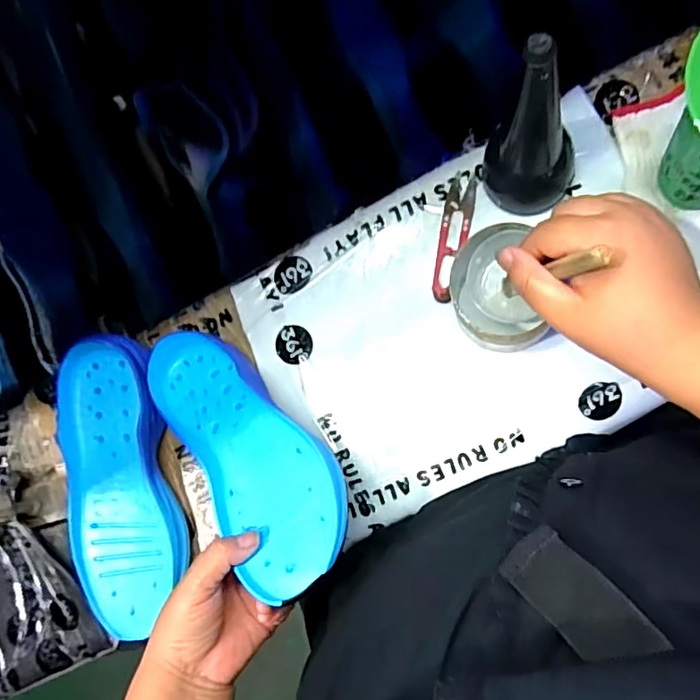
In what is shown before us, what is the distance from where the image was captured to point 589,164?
17.81 inches

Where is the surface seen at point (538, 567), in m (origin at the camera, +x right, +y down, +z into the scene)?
(0.088, 0.101, 0.242)

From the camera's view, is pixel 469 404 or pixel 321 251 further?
pixel 321 251

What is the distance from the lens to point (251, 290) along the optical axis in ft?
1.661

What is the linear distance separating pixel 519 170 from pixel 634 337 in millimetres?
180

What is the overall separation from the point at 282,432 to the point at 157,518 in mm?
143

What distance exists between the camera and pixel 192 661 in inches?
14.03

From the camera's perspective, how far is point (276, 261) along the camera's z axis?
503mm

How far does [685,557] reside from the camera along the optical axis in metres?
0.244

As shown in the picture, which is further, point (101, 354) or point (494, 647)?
point (101, 354)

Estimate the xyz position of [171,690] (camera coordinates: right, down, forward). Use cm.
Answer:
(-11.5, 21.9, 34.7)

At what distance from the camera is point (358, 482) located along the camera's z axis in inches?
17.95

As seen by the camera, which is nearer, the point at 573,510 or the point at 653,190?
the point at 573,510

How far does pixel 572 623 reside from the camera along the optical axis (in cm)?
21.9

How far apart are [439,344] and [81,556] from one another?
1.155 ft

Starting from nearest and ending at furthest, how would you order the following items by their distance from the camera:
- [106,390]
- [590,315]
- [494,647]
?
[494,647], [590,315], [106,390]

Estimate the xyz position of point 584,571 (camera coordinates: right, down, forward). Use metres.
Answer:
(0.106, 0.100, 0.231)

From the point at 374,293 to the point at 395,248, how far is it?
4.0 centimetres

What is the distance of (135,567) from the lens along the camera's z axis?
481mm

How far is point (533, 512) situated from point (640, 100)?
13.68 inches

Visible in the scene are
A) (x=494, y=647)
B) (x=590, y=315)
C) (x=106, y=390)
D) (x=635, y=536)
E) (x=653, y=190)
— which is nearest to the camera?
(x=494, y=647)

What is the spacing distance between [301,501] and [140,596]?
0.195 meters

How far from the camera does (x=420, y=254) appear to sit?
1.545ft
